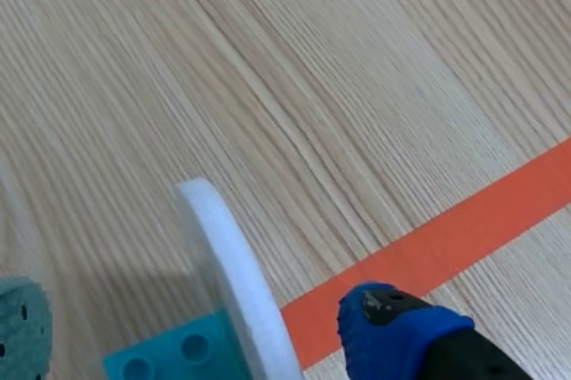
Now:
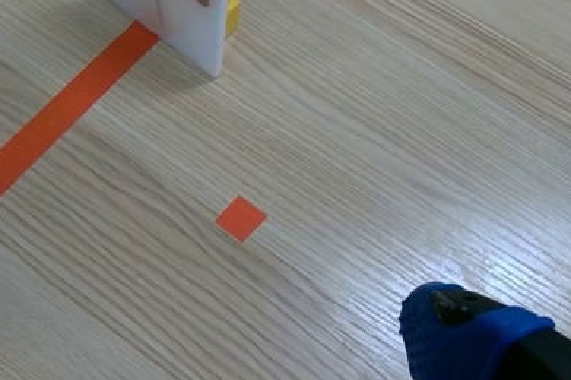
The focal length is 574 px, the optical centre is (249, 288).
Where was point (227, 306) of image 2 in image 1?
out of view
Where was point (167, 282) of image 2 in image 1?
out of view
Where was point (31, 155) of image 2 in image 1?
out of view
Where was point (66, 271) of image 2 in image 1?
out of view
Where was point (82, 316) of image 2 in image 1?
out of view
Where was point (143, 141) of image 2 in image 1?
out of view
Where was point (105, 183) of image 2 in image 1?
out of view
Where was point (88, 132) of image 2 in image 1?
out of view
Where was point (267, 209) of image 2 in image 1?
out of view
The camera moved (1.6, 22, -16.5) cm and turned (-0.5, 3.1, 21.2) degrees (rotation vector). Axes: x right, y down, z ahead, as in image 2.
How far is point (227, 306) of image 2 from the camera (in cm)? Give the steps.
Match in image 1: out of view, so can't triangulate
Depth by eye ≈ 28.7 cm
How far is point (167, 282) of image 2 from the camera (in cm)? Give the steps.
Match in image 1: out of view, so can't triangulate
Depth by eye ≈ 28.9 cm
